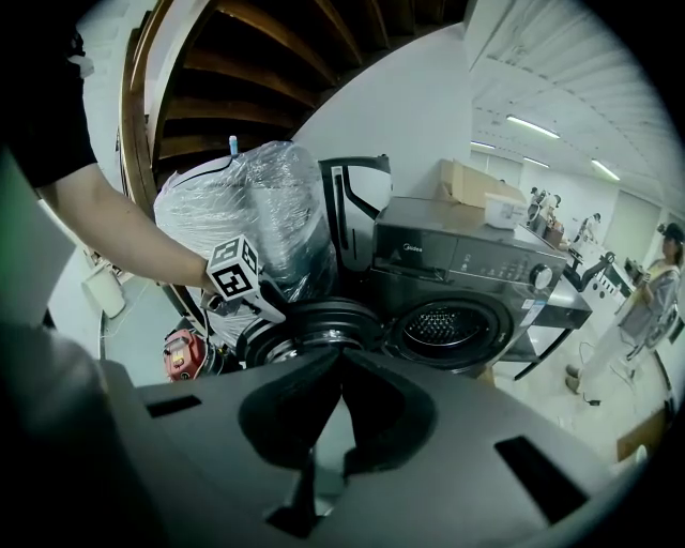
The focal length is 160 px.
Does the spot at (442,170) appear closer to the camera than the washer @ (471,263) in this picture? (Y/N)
N
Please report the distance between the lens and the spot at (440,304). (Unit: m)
0.426 m
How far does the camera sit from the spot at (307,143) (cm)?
130.9 cm
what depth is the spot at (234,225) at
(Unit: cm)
35.3 cm
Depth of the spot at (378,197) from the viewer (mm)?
981 mm
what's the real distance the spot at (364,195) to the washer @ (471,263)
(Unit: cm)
82.1 cm
